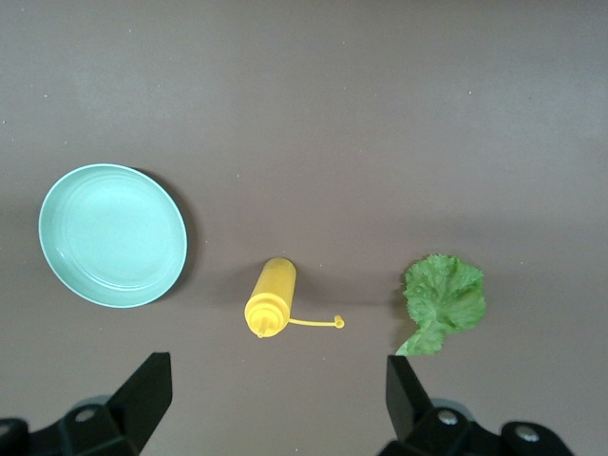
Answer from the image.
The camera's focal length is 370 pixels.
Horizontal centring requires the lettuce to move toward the left.
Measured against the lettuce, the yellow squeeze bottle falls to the left in the image.
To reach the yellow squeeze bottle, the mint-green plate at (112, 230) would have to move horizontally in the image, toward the right.
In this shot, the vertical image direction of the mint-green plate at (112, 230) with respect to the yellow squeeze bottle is up.
